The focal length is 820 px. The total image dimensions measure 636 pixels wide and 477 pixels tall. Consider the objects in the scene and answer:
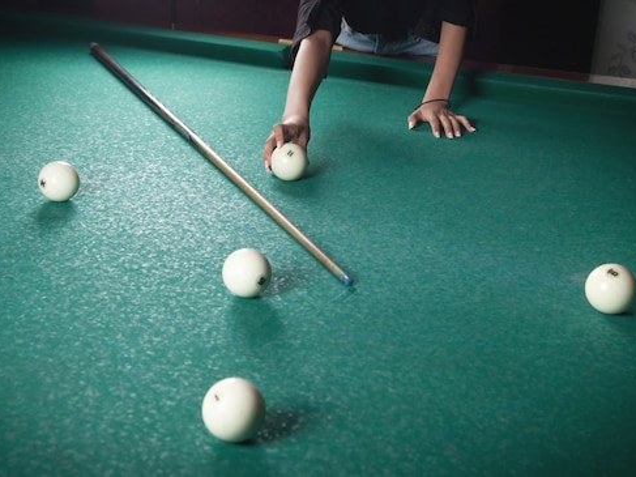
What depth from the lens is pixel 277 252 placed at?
1481mm

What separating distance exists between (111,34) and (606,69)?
125 inches

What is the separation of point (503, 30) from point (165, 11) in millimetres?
2262

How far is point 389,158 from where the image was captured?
207 centimetres

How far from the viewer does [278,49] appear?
9.35ft

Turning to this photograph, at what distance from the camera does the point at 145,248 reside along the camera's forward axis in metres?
1.48

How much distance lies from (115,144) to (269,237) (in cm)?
74

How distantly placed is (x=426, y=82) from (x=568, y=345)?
1591 millimetres

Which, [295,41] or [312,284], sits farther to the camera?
[295,41]

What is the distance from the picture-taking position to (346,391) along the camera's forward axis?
41.1 inches

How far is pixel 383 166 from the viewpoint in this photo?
2012 mm

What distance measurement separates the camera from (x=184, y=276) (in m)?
1.36

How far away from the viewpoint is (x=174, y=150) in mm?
2074

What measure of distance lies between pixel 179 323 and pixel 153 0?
473cm

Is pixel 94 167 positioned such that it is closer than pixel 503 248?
No

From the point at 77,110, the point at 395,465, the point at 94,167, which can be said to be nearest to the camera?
the point at 395,465

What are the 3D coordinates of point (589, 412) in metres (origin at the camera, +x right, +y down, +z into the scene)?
(0.34, 0.22, 1.03)

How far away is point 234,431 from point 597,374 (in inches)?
20.7

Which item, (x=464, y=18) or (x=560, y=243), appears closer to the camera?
(x=560, y=243)

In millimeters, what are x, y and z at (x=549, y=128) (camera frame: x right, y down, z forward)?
(661, -314, 2366)

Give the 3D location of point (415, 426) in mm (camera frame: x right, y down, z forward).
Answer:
(115, 221, 967)

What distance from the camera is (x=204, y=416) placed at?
93 cm

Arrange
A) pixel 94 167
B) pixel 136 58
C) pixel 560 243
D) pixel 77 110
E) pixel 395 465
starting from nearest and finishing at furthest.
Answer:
pixel 395 465 < pixel 560 243 < pixel 94 167 < pixel 77 110 < pixel 136 58
